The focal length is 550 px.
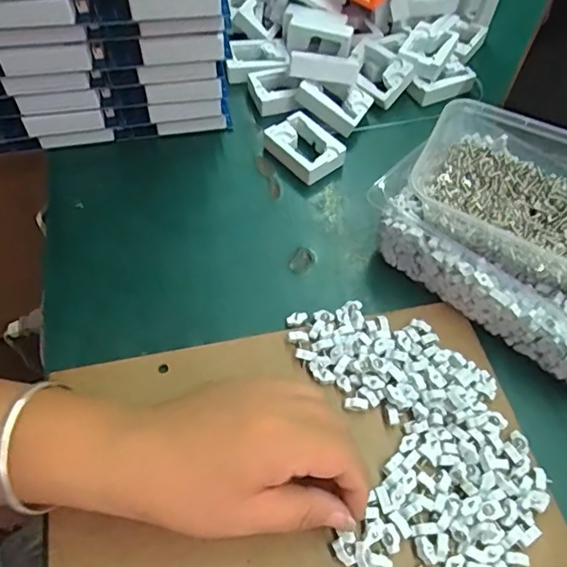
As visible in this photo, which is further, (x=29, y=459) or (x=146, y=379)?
(x=146, y=379)

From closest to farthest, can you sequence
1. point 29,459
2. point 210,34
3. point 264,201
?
point 29,459, point 210,34, point 264,201

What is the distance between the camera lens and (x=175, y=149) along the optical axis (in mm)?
450

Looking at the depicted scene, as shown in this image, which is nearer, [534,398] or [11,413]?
[11,413]

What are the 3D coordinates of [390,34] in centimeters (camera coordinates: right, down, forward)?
(10.3, -23.9, 52.5)

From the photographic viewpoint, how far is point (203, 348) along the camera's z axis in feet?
1.118

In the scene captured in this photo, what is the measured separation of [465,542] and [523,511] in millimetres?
37

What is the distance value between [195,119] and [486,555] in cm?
35.6

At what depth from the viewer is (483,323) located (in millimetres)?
357

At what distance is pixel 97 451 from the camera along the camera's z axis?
0.237m

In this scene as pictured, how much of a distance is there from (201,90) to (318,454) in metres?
0.287

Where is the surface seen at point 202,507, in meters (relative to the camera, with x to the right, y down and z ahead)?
(-0.035, 0.097, 0.237)

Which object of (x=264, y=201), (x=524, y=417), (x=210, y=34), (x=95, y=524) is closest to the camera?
(x=95, y=524)

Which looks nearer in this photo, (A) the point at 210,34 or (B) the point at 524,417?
(B) the point at 524,417

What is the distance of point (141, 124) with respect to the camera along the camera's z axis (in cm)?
43.1

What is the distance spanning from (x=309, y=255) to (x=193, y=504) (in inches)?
7.78

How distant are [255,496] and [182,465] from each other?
0.037 meters

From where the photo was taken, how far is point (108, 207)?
16.23 inches

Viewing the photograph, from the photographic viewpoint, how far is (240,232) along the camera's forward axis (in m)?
0.399

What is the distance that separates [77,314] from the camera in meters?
0.356

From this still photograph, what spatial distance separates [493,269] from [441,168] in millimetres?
79

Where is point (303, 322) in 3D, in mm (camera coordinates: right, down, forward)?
(13, 25, 351)

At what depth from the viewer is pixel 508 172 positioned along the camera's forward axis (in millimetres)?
369
